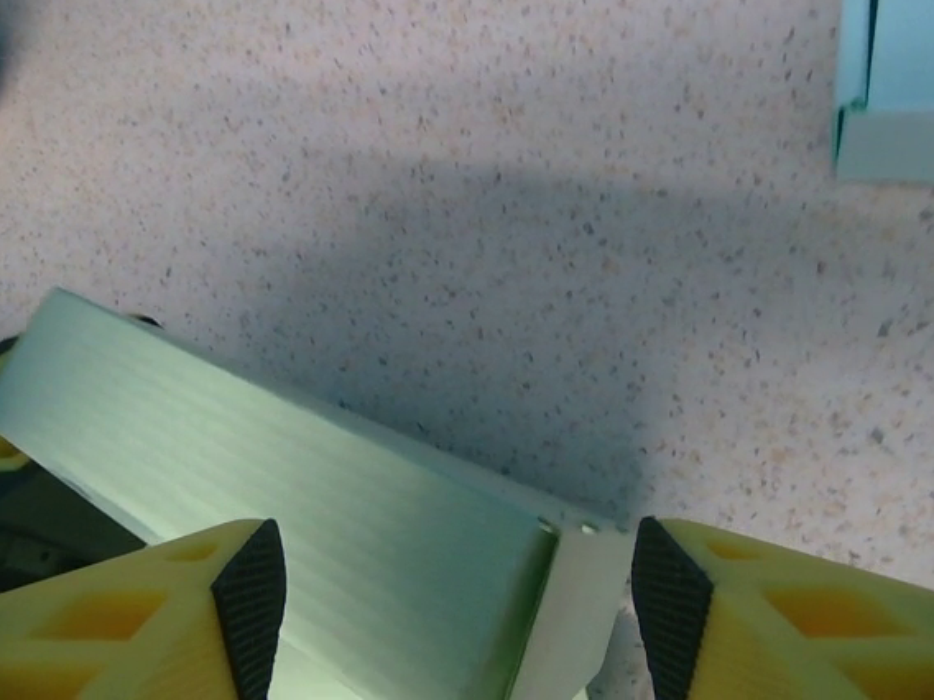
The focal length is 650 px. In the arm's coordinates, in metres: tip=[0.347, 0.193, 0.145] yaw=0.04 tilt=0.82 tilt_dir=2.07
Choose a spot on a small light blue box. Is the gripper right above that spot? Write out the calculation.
Small light blue box: pixel (905, 35)
Going straight down, the gripper lands at: (496, 542)
Offset right in the image ≈ 0.087 m
Offset up in the image ≈ 0.120 m
Image right, in the arm's axes = (cos(yaw), sin(yaw)) = (cos(0.04), sin(0.04)) = (0.999, 0.040)
Image up, in the arm's axes = (-sin(yaw), cos(yaw)) = (-0.040, 0.999)
Move = offset right * image right + offset up * image up = 0.087 * (0.999, 0.040) + 0.120 * (-0.040, 0.999) = (0.082, 0.123) m
Target = tip + move = (0.347, 0.193) + (0.082, 0.123) = (0.429, 0.316) m
Distance to move = sqrt(0.082^2 + 0.123^2) = 0.148 m
Lined up (within 0.02 m)? 0.148 >= 0.02, so no
